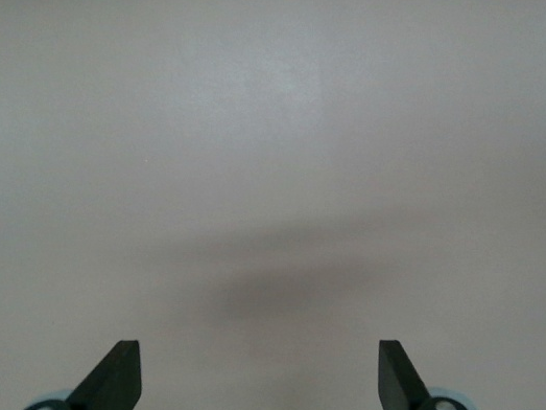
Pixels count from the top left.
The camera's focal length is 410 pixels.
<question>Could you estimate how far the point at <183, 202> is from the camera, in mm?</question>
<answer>About 609 mm.</answer>
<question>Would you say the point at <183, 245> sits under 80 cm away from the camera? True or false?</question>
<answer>True.</answer>
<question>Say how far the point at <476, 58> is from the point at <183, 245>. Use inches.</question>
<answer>About 20.3 in.</answer>
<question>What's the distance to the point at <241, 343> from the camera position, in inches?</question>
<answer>About 25.3 in.</answer>
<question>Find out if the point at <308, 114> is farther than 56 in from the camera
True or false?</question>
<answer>False.</answer>
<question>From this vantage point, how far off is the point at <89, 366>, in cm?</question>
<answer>About 65.1 cm.</answer>
